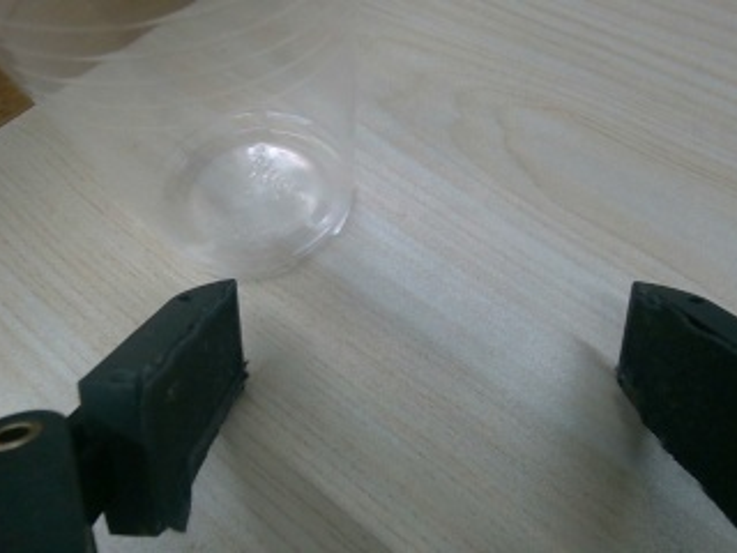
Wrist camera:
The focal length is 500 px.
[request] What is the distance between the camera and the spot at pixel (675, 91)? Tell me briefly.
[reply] The distance between the lens and the spot at pixel (675, 91) is 14.3 cm.
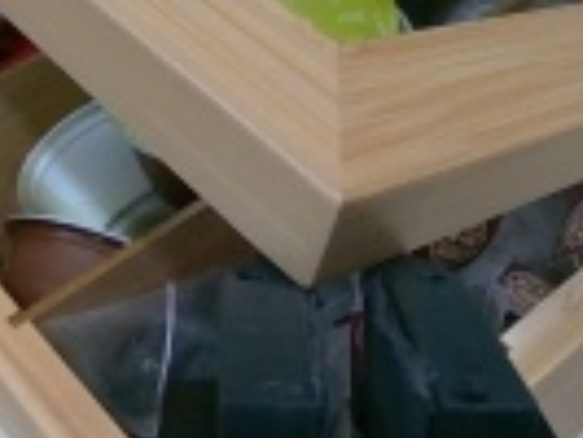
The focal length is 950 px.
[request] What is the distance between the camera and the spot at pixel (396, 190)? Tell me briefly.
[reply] The distance between the lens and the spot at pixel (396, 190) is 9.4 cm.
